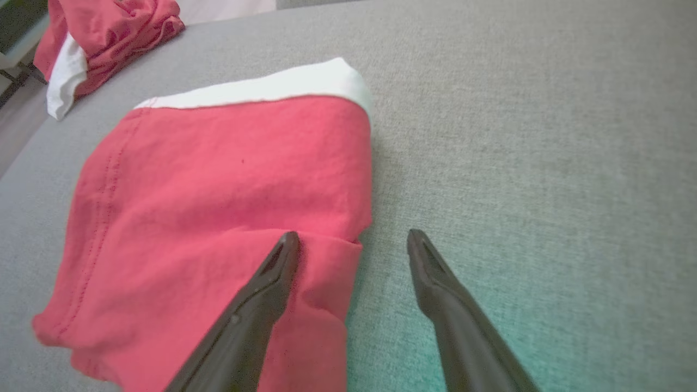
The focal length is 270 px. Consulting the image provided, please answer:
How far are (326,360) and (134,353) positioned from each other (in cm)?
8.6

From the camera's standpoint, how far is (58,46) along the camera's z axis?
333 mm

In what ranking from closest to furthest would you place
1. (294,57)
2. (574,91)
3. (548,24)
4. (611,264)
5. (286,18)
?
(611,264) → (574,91) → (548,24) → (294,57) → (286,18)

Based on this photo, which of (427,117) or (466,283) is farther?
(427,117)

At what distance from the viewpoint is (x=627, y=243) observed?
0.355 ft

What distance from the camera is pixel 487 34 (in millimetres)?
183

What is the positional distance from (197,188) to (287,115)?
53 millimetres

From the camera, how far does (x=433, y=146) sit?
5.93 inches

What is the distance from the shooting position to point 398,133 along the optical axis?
0.526ft

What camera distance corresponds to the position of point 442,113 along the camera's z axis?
15.9cm

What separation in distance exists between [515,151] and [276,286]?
0.435 ft

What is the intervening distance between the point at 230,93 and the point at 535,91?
0.170 m

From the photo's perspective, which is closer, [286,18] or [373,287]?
[373,287]

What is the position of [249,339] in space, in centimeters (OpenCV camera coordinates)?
(-2.5, 3.1, 6.8)

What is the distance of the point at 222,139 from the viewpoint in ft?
0.439

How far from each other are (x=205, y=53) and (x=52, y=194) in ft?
0.668

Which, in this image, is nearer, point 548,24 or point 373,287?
point 373,287

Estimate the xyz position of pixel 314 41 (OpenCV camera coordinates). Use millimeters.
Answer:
(-30, -154, 231)

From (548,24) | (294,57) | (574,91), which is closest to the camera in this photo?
(574,91)

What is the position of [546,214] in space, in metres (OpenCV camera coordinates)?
(0.091, -0.002, 0.121)

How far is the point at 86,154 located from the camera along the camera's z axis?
0.830 ft

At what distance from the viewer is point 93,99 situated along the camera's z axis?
1.008 feet

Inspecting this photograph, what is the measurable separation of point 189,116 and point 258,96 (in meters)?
0.044
